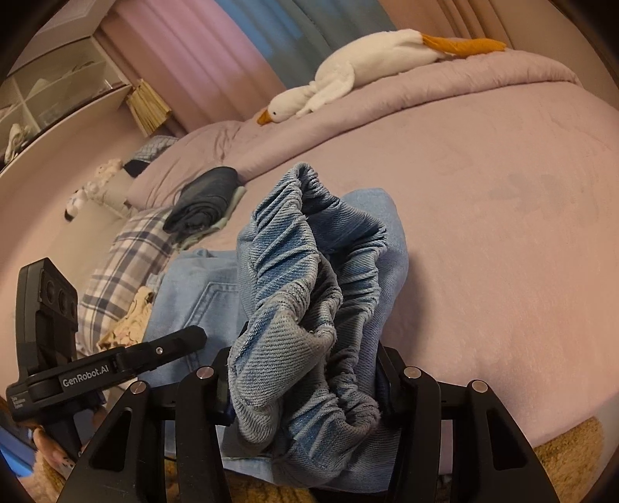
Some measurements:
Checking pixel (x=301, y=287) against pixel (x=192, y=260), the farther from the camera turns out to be pixel (x=192, y=260).
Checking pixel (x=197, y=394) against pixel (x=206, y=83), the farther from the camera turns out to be pixel (x=206, y=83).
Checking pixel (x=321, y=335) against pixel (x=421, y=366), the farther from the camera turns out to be pixel (x=421, y=366).
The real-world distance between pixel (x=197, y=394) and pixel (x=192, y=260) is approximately 0.18 m.
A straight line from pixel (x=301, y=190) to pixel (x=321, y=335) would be 0.06 m long.
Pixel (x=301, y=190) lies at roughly 0.09 m from the camera.
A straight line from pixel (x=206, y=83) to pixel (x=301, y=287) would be 1.76 m long.
